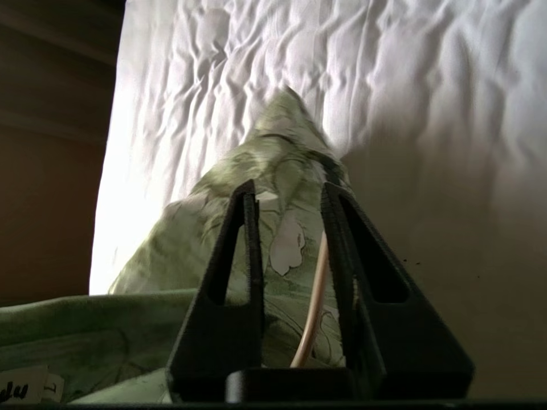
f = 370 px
depth of the surface at column 143, row 165

65.8 cm

i need the depth for the surface at column 17, row 194

142.9 cm

Depth-wise, the surface at column 13, row 222 or the surface at column 399, row 59: which comes first?

The surface at column 399, row 59

70 cm — is the surface at column 5, row 297 closer than that to the camera? (Y/N)

N

